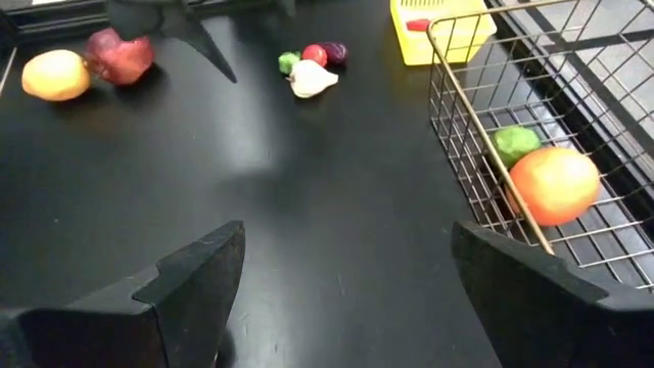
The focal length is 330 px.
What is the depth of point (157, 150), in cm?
39.5
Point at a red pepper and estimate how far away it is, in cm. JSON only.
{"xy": [416, 25], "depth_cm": 47.8}
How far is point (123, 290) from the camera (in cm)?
6.3
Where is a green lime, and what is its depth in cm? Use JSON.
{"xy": [516, 141], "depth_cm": 33.6}
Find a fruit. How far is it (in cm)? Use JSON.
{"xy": [55, 77], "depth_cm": 40.3}
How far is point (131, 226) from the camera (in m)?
0.346
